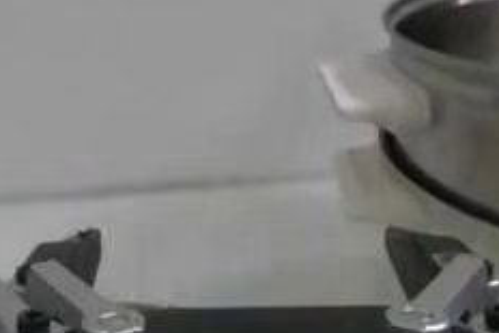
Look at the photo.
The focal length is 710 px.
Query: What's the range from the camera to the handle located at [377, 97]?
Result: Estimated at 14.0 in.
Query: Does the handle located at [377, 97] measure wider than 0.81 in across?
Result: yes
